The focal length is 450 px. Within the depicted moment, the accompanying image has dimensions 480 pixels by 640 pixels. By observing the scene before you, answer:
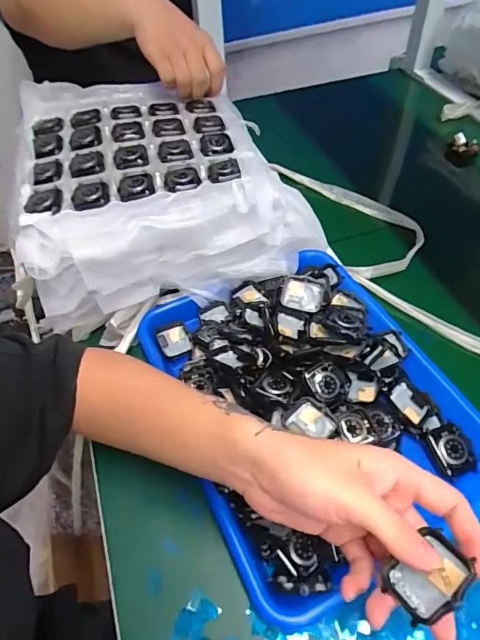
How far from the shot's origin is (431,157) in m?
1.026

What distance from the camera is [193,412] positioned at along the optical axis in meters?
0.324

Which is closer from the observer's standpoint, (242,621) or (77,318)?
(242,621)

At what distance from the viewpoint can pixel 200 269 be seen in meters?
0.505

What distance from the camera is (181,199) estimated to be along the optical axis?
1.529ft

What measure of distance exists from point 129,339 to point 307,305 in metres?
0.198

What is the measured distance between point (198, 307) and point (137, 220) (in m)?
0.120

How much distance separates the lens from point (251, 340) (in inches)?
18.03

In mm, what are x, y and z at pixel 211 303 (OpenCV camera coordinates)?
(-34, -19, 520)

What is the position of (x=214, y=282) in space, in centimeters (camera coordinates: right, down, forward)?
(-3.0, -4.5, 52.7)

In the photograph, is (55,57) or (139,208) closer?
(139,208)

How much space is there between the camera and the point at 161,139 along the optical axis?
0.541 m

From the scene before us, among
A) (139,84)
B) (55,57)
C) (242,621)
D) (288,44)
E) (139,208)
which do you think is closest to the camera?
(242,621)

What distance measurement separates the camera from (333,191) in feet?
2.197

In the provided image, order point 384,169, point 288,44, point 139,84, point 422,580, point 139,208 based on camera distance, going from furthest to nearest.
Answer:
1. point 288,44
2. point 384,169
3. point 139,84
4. point 139,208
5. point 422,580

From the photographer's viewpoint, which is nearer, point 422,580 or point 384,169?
point 422,580

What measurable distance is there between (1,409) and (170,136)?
373mm

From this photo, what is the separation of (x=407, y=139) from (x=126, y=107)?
2.333 ft

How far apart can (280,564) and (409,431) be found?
0.164m

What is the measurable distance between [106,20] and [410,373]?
0.633 meters

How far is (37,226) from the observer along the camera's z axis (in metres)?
0.453

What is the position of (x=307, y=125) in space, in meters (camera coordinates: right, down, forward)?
(0.151, -0.437, 1.007)

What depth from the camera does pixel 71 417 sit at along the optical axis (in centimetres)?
39.7
